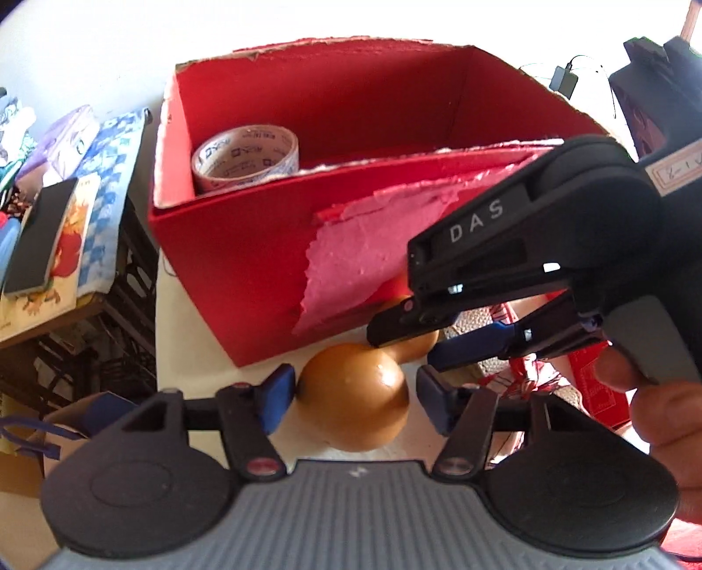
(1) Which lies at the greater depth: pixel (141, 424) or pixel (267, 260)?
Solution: Pixel (267, 260) sits farther back.
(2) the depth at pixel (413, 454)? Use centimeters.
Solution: 17.2 centimeters from the camera.
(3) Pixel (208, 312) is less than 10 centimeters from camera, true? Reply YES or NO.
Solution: NO
